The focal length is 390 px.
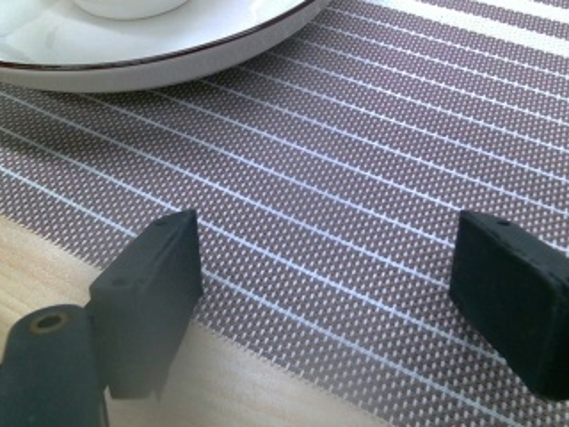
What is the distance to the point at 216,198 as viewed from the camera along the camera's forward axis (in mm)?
121

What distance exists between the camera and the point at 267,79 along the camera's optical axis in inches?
5.79

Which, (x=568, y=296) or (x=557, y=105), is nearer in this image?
(x=568, y=296)

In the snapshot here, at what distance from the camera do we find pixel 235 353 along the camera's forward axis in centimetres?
9.8

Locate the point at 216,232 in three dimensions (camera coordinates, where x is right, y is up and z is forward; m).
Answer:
(-0.020, -0.006, 0.115)

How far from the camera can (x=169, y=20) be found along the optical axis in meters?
0.156

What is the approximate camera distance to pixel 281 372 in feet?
0.313

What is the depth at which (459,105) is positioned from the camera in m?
0.138

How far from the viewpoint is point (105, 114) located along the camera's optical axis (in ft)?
0.459

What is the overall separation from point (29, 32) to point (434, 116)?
0.158 metres

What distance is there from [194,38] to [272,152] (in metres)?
0.060

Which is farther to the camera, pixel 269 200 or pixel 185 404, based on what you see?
pixel 269 200

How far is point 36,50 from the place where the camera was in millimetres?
145

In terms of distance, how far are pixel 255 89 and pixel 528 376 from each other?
121 millimetres

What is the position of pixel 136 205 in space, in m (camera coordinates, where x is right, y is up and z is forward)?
(-0.046, 0.002, 0.121)

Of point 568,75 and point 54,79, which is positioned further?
point 568,75
